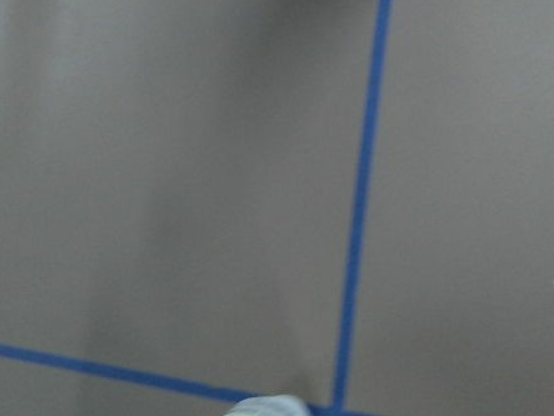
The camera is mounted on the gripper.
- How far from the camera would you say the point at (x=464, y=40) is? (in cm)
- 42.4 centimeters
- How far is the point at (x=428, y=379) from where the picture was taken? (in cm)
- 40.7 centimeters
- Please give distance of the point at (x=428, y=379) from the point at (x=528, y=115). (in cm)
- 19.8 centimeters
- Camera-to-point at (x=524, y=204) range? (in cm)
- 40.2 centimeters
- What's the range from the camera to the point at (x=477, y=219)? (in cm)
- 40.9 centimeters
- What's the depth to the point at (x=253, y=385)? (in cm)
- 43.9 centimeters
